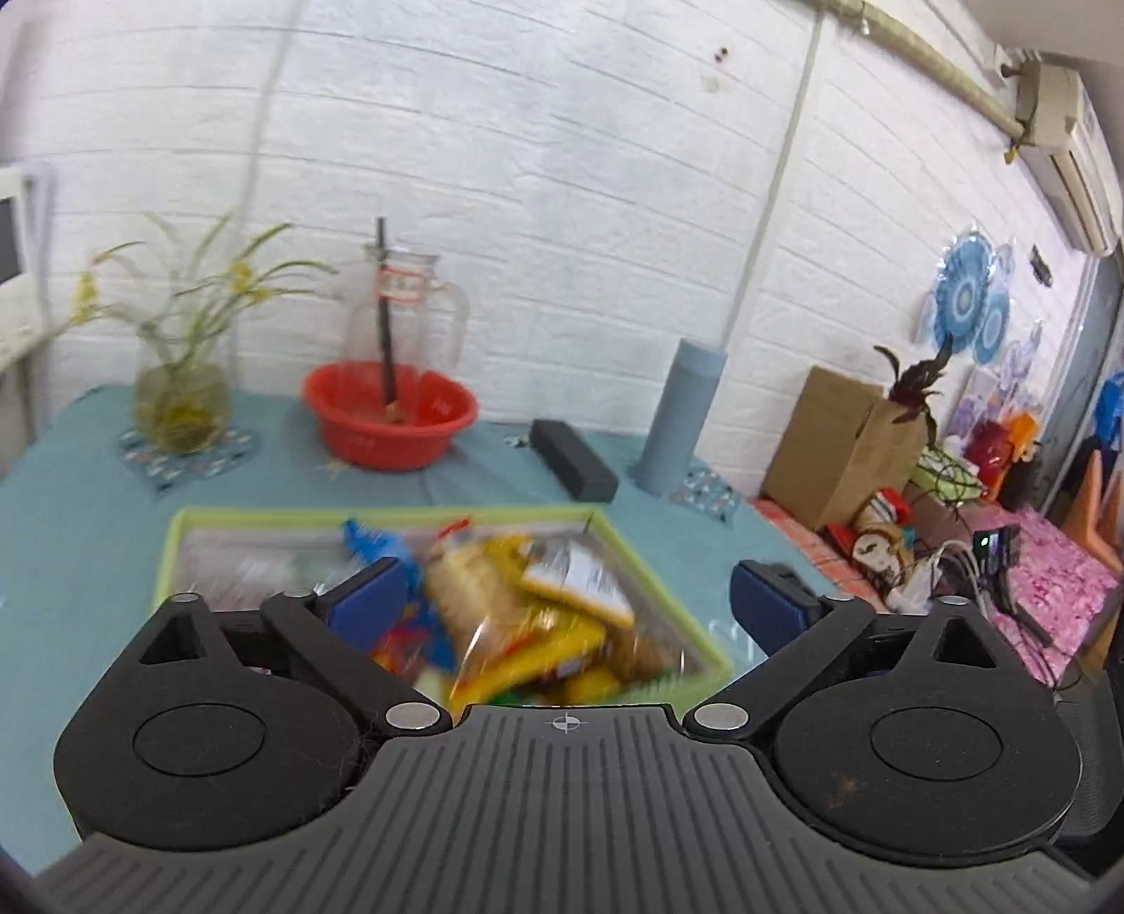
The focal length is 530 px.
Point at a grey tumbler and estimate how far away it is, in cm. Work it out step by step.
Position in the image: (696, 369)
Endpoints: (652, 493), (705, 346)
Span in the image = √((705 - 652)² + (493 - 346)²) = 156 px
Actual span ≈ 19.0 cm
Distance from the camera = focal length × actual span / span in the image = 530 × 19.0 / 156 = 64.6 cm
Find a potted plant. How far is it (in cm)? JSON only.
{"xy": [181, 394], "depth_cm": 40.6}
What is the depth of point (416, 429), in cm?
48.1
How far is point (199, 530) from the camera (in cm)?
24.3
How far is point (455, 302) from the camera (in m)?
0.53
